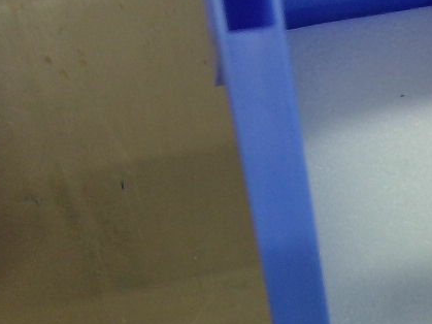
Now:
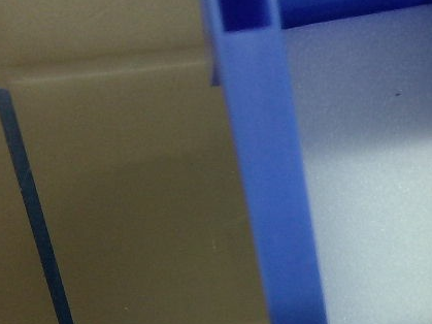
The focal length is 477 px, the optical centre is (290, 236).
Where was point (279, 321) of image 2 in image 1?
moved
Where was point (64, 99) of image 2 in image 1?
out of view
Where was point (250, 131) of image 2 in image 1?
moved
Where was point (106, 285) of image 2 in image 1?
out of view
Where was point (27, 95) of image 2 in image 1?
out of view
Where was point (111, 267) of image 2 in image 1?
out of view
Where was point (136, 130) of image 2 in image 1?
out of view
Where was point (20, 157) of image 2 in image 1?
out of view
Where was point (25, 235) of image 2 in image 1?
out of view
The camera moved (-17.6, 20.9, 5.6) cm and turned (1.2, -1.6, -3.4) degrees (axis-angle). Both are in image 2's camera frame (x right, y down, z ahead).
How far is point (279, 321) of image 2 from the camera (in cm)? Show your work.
Match in image 1: it moved, so can't triangulate
Depth: about 9.9 cm
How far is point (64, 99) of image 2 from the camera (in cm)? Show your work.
Match in image 1: out of view, so can't triangulate
Depth: about 30.4 cm
